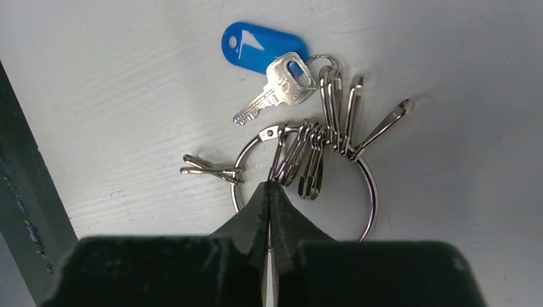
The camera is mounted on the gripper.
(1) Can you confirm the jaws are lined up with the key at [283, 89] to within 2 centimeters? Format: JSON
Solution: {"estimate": false}
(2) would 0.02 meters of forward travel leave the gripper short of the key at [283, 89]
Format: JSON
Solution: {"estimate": true}
